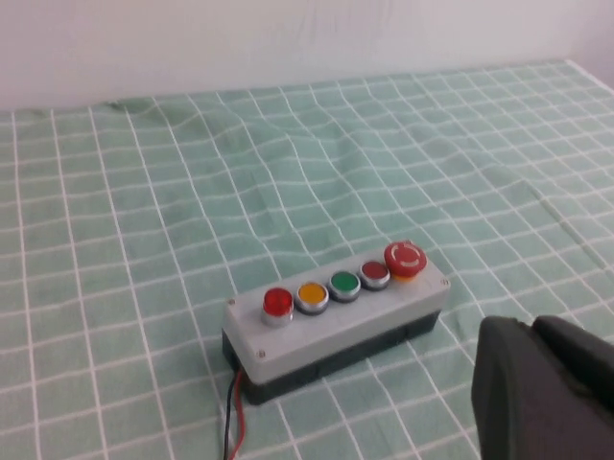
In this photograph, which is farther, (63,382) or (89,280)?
(89,280)

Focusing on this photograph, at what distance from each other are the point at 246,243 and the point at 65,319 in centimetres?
19.7

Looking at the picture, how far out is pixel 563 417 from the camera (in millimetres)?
80

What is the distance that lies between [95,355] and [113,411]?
2.43 inches

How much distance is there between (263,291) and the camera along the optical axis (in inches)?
20.03

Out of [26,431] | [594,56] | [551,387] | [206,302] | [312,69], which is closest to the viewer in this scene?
[551,387]

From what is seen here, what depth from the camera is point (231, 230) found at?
0.655 metres

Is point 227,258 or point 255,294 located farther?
point 227,258

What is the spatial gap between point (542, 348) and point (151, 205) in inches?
24.30

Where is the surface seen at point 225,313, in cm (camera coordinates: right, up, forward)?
(-6.4, -6.6, 49.8)

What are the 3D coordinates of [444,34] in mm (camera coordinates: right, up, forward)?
(227, 320, 922)

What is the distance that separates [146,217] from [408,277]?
0.311 meters

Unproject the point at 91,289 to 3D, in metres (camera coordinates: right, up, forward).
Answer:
(-0.207, -0.052, 0.579)

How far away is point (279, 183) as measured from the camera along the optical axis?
2.370 feet

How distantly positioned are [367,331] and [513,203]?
330 mm

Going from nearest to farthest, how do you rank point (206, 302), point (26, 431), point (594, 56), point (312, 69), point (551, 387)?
point (551, 387), point (26, 431), point (206, 302), point (312, 69), point (594, 56)

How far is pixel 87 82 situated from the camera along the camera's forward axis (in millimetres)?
787

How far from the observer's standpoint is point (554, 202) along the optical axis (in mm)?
740

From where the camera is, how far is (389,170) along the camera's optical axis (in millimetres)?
763

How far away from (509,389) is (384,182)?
663 millimetres

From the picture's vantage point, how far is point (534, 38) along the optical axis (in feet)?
3.263

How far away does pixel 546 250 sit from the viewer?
672 mm
